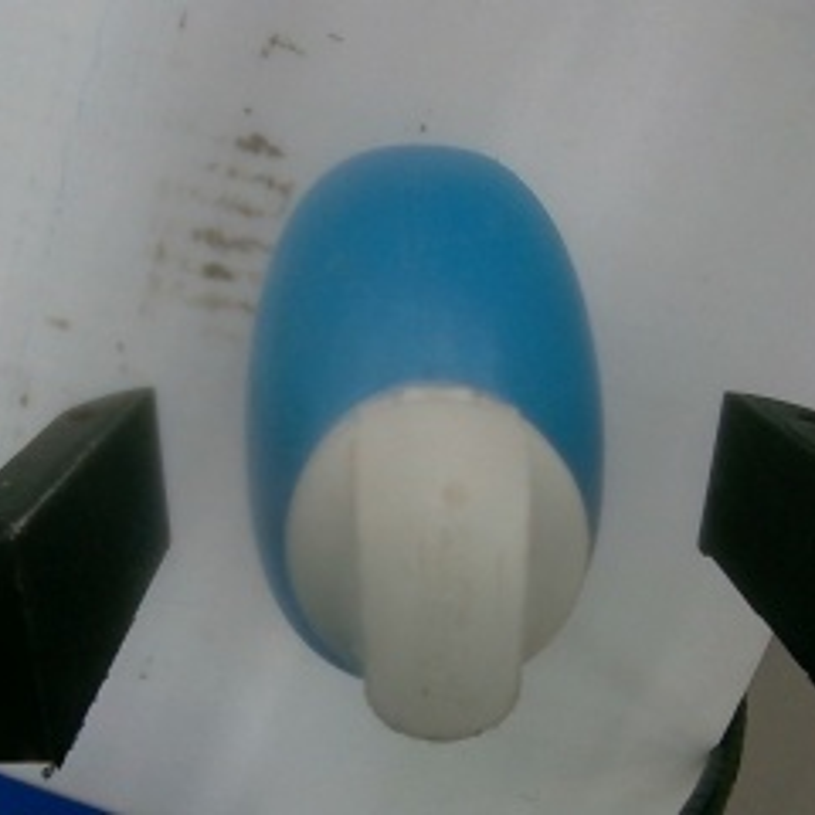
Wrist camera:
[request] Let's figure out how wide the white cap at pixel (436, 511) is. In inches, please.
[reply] ~1.2 in
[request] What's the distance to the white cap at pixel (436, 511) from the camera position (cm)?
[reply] ~7.2 cm
